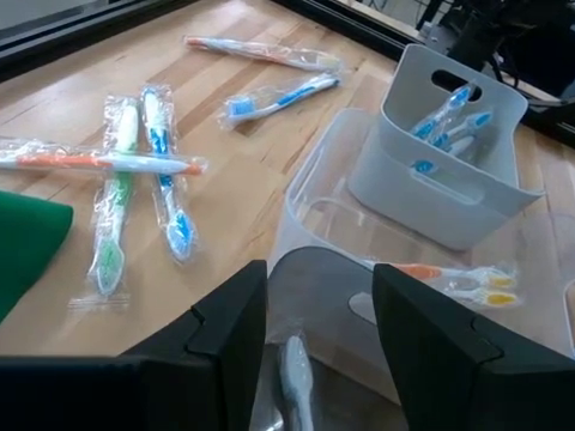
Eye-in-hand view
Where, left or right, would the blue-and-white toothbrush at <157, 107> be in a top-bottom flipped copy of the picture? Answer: Left
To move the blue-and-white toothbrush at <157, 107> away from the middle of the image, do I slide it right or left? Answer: Left
